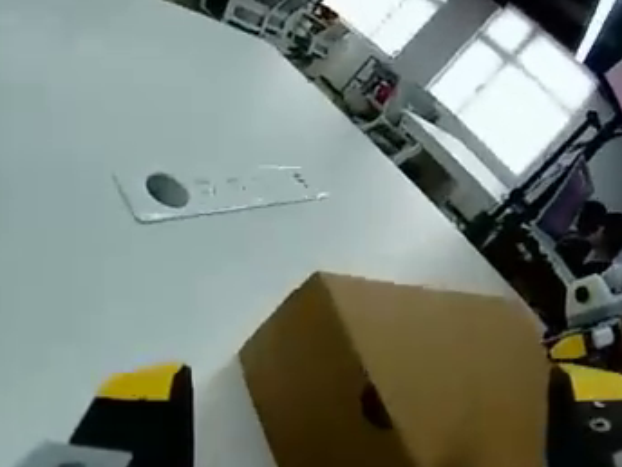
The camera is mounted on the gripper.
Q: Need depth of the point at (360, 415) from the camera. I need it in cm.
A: 14.7 centimetres
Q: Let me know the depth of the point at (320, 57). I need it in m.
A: 4.418 metres
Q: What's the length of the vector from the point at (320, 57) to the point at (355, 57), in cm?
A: 67.1 centimetres
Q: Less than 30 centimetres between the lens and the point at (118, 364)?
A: yes
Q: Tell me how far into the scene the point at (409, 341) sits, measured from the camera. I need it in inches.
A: 7.4 inches
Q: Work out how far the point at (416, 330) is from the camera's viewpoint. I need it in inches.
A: 7.9 inches
